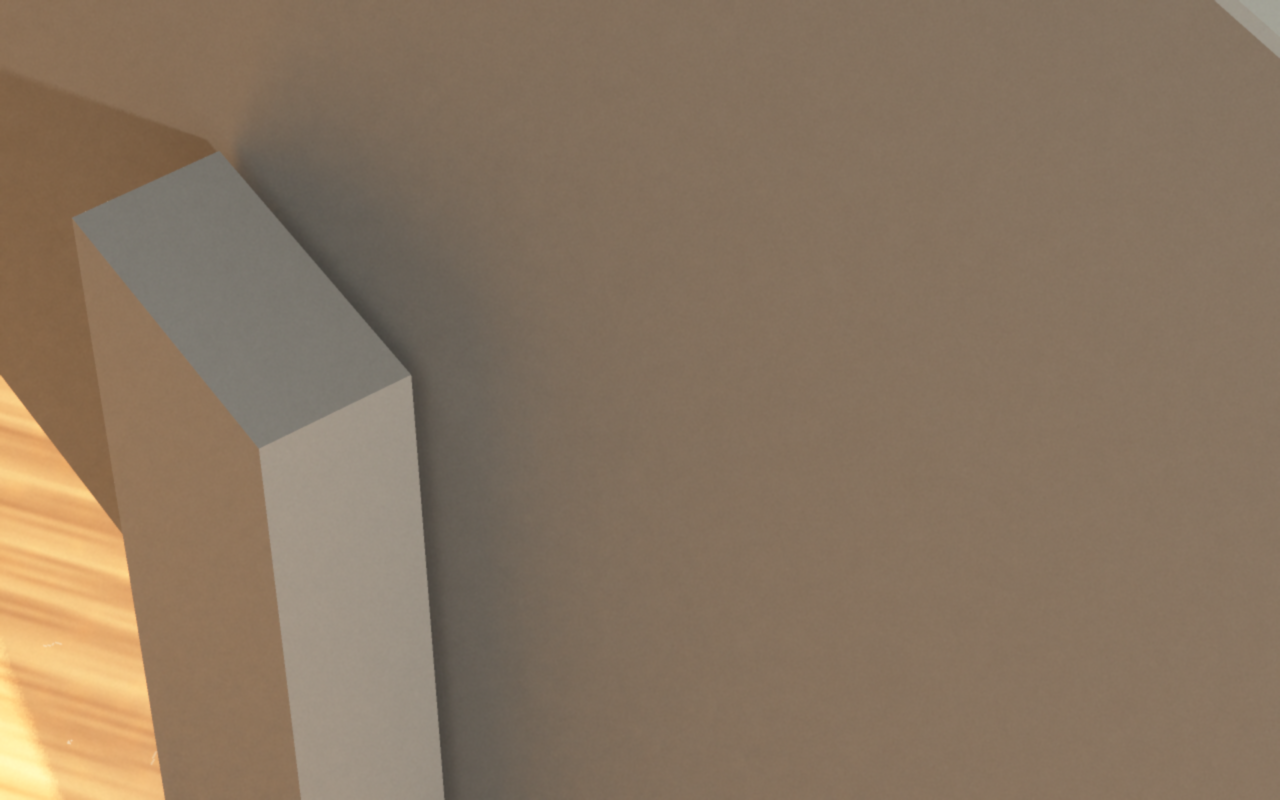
* **viewer distance to the spot at pixel (1036, 666):** 0.466 meters
* **farther from camera (the spot at pixel (729, 133) vs the spot at pixel (51, 414)):** the spot at pixel (51, 414)
* **the spot at pixel (850, 22) distance to camera:** 0.438 meters
* **camera depth of the spot at pixel (1025, 242):** 0.425 meters
